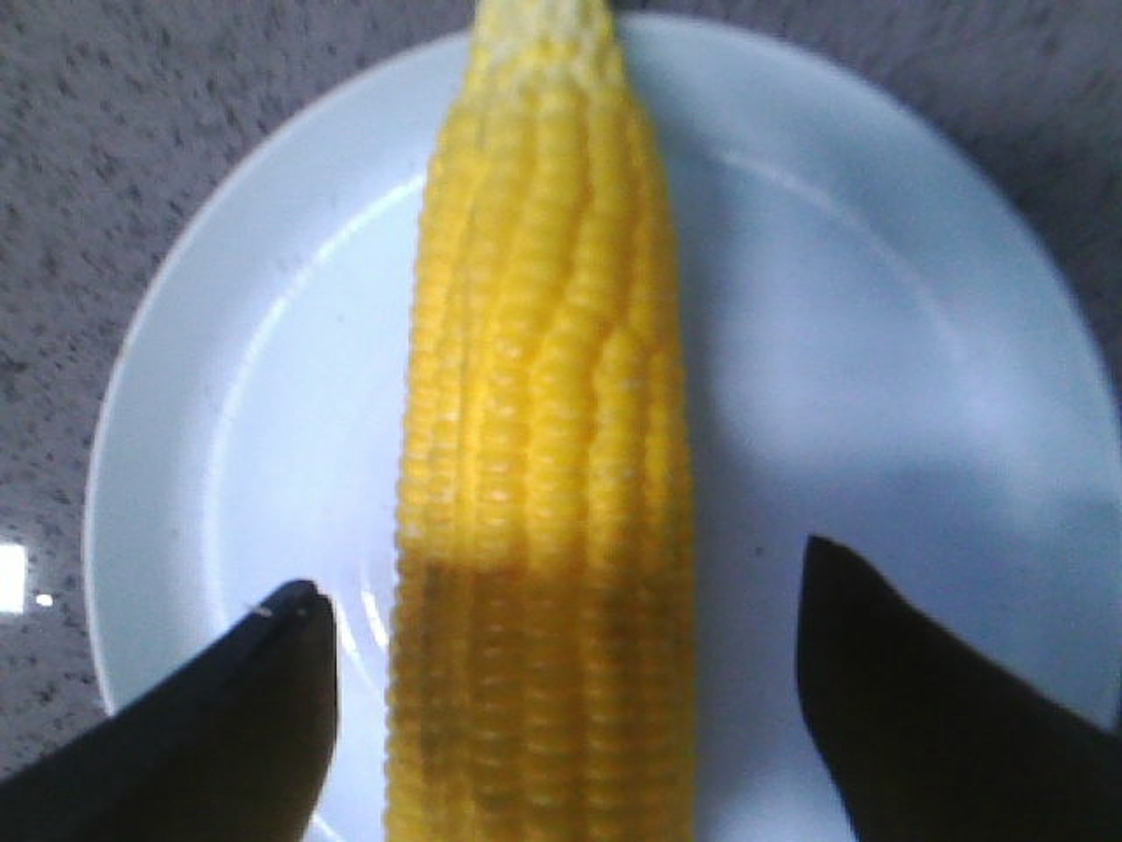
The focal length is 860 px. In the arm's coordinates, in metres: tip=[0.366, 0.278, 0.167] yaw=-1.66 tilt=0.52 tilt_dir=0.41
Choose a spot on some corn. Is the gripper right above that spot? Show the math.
Corn: at (544, 648)
Going straight down, the gripper lands at: (577, 637)
Gap right in the picture ≈ -0.005 m
Gap up in the picture ≈ -0.001 m
Picture right, in the arm's axes = (cos(yaw), sin(yaw)) = (cos(-1.66), sin(-1.66)) = (-0.089, -0.996)
Picture up, in the arm's axes = (-sin(yaw), cos(yaw)) = (0.996, -0.089)
Move = gap right · picture right + gap up · picture up = -0.005 · (-0.089, -0.996) + (-0.001) · (0.996, -0.089) = (-0.001, 0.005) m
New position = tip + move = (0.366, 0.278) + (-0.001, 0.005) = (0.365, 0.283) m
Length of the move = √((-0.001)² + 0.005²) = 0.005 m
Lined up (within 0.02 m)? 0.005 < 0.02, so yes
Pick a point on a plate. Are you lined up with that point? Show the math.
Plate: at (901, 402)
Going straight down, the gripper lands at: (577, 637)
Gap right in the picture ≈ 0.046 m
Gap up in the picture ≈ 0.033 m
Picture right, in the arm's axes = (cos(yaw), sin(yaw)) = (cos(-1.66), sin(-1.66)) = (-0.089, -0.996)
Picture up, in the arm's axes = (-sin(yaw), cos(yaw)) = (0.996, -0.089)
Move = gap right · picture right + gap up · picture up = 0.046 · (-0.089, -0.996) + 0.033 · (0.996, -0.089) = (0.029, -0.049) m
New position = tip + move = (0.366, 0.278) + (0.029, -0.049) = (0.395, 0.229) m
Length of the move = √(0.029² + (-0.049)²) = 0.057 m
Lined up (within 0.02 m)? 0.057 ≥ 0.02, so no
